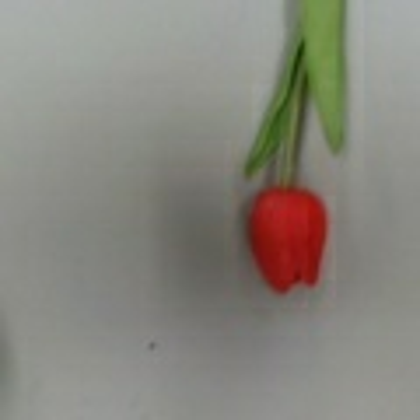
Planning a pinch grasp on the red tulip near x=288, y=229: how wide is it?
Best guess: 3.0 cm.

